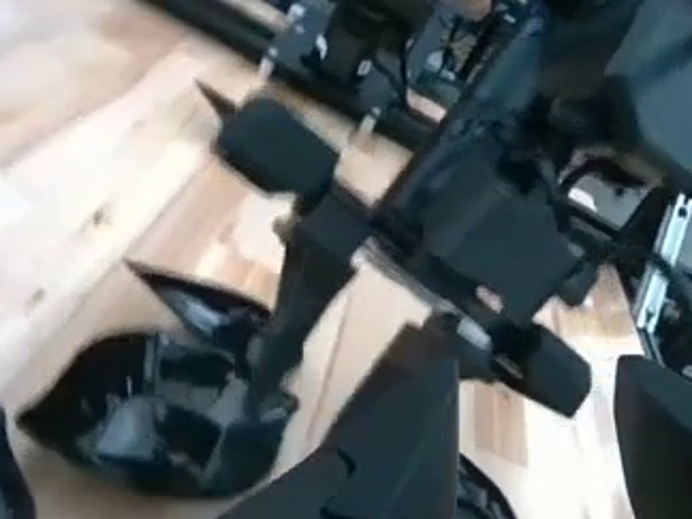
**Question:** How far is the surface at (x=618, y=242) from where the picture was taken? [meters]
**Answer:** Roughly 0.712 m from the viewpoint.

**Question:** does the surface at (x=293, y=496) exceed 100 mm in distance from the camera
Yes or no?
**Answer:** No.

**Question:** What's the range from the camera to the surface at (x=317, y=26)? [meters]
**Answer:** 0.707 m from the camera.

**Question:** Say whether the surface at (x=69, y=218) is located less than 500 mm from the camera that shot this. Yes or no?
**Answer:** Yes.

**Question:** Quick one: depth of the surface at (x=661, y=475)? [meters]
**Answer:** Roughly 0.081 m from the viewpoint.

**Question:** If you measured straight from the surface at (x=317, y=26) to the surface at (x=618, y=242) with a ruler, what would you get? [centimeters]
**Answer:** ~38.3 cm

